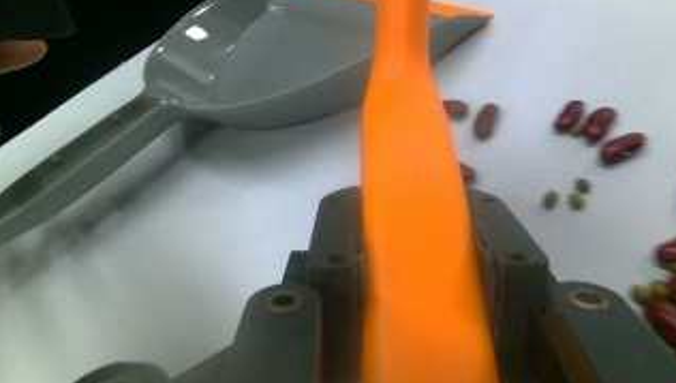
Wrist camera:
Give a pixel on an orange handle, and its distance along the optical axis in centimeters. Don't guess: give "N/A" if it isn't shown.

x=416, y=208, 8.6 centimetres

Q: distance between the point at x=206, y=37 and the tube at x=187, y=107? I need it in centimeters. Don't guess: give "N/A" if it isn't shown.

N/A

